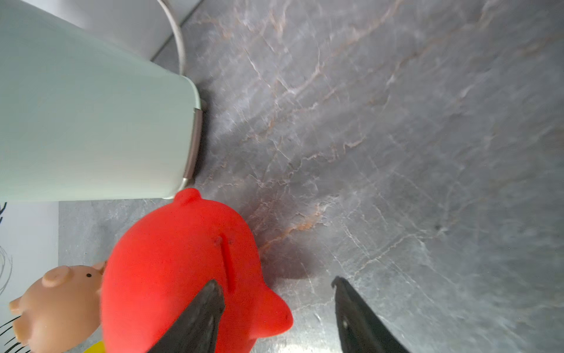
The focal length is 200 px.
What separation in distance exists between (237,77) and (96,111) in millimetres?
122

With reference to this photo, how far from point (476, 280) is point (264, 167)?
151mm

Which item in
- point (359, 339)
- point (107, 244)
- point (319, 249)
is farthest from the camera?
point (107, 244)

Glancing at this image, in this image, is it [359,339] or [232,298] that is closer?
[359,339]

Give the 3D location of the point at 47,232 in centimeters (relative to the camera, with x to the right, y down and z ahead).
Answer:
(-71.6, 16.6, 61.6)

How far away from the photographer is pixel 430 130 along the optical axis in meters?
0.116

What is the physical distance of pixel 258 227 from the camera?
18.3 centimetres

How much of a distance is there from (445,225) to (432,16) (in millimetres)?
115

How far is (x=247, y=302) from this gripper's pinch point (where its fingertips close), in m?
0.030

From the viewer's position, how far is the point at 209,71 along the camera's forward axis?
0.232m

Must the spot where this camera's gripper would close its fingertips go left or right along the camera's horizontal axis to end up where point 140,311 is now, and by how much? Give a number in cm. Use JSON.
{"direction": "left", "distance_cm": 6.9}

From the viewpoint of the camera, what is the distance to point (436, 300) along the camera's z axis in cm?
11.1

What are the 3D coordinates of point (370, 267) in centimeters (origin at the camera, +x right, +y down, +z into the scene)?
(6.2, 5.7, 13.0)

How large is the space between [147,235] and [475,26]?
21.5 cm

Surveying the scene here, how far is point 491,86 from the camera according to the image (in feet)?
0.339

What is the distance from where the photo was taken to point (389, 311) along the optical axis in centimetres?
12.3

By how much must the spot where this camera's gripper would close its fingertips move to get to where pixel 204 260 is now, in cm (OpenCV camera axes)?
(-4.1, -0.7, 1.5)

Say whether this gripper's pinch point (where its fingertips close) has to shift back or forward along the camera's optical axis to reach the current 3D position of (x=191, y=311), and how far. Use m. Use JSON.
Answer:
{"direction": "back", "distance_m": 0.023}

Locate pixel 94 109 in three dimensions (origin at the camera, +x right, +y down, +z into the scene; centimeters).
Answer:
(-13.1, -4.5, 14.3)

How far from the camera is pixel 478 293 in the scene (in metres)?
0.102

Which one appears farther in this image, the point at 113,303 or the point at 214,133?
the point at 214,133

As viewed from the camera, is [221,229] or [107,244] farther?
[107,244]

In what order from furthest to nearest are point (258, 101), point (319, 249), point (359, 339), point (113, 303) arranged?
point (258, 101) → point (319, 249) → point (113, 303) → point (359, 339)

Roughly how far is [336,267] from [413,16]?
6.34 inches

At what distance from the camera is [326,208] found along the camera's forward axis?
0.487 feet

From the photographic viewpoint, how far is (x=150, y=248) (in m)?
0.112

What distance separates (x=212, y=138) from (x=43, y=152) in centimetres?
12.7
